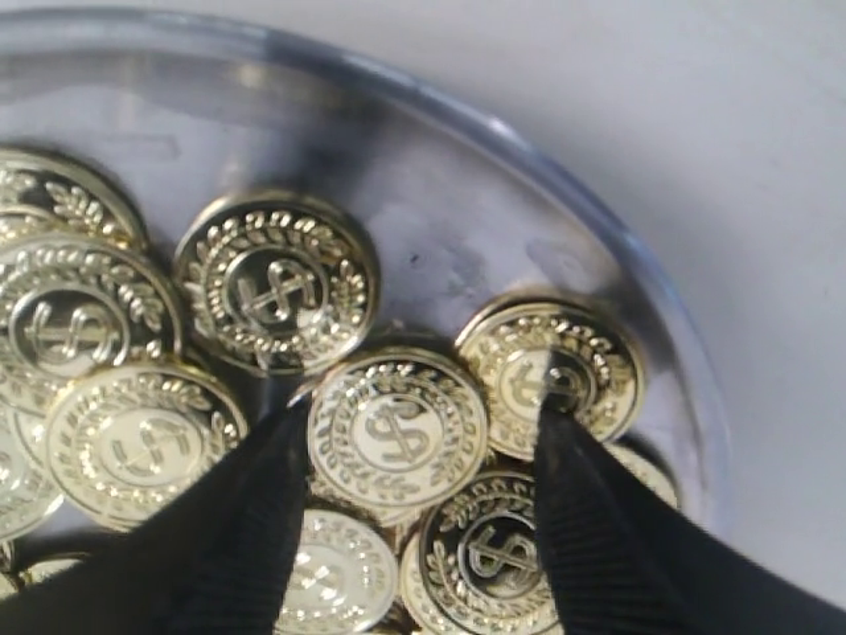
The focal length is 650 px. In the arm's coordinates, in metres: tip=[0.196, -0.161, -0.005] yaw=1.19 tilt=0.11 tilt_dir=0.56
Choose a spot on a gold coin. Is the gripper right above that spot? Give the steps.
Gold coin: pixel (278, 271)
Going straight down, the gripper lands at: (428, 451)
Error right in the picture: about -0.025 m
Error up in the picture: about 0.036 m
Picture right, in the arm's axes = (cos(yaw), sin(yaw)) = (cos(1.19), sin(1.19)) = (0.372, 0.928)
Picture up, in the arm's axes = (-sin(yaw), cos(yaw)) = (-0.928, 0.372)
Move = error right * picture right + error up * picture up = -0.025 * (0.372, 0.928) + 0.036 * (-0.928, 0.372) = (-0.043, -0.010) m
Target = tip + move = (0.196, -0.161) + (-0.043, -0.010) = (0.153, -0.171) m
Length of the move = sqrt((-0.043)^2 + (-0.010)^2) = 0.044 m
Lined up (within 0.02 m)? 0.044 >= 0.02, so no
